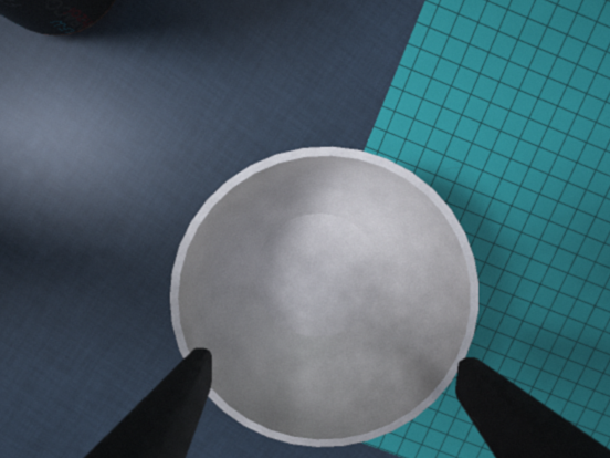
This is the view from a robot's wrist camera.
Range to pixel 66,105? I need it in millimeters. 167 millimeters
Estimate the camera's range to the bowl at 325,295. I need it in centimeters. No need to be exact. 18 centimeters
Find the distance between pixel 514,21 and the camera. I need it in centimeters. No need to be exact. 17 centimeters
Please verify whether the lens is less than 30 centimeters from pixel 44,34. yes
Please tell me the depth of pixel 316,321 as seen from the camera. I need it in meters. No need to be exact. 0.18 meters
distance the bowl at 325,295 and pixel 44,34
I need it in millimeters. 178 millimeters
